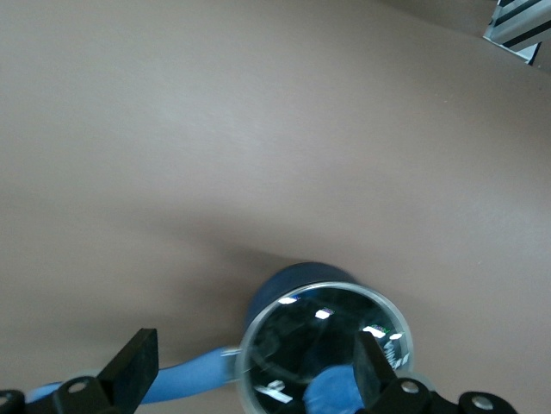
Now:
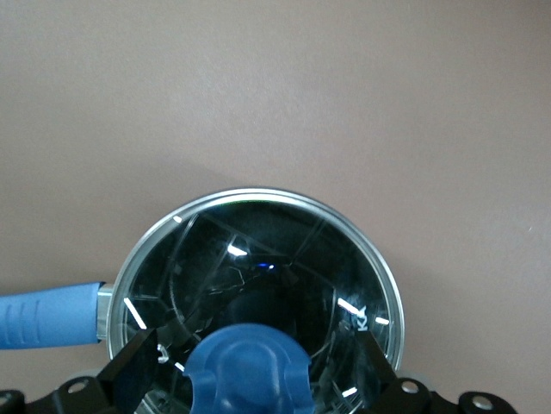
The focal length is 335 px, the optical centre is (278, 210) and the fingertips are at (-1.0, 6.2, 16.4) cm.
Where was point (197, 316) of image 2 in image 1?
[289, 359]
